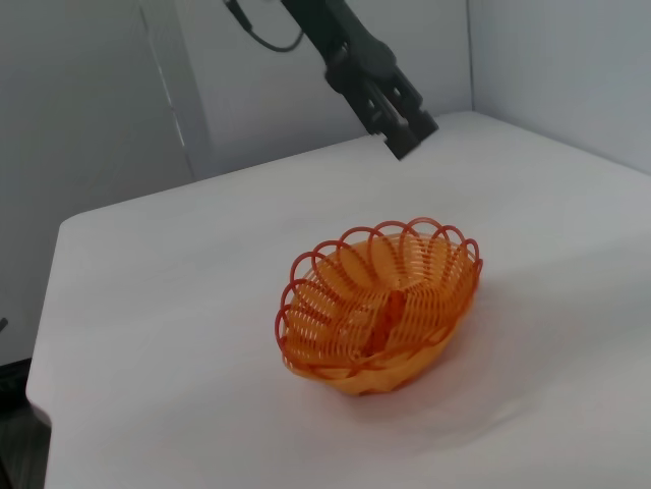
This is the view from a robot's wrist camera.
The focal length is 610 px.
point-to-point distance the spot at (190, 391)–the spot at (556, 46) (inches): 22
distance from the spot at (46, 344) to the spot at (455, 376) (inches): 14
the spot at (607, 44)–the spot at (366, 178) distance (inches): 11
the spot at (556, 46) depth value (inches): 28
the spot at (187, 284) camera range (inches): 23
the spot at (190, 391) depth estimate (inches): 17
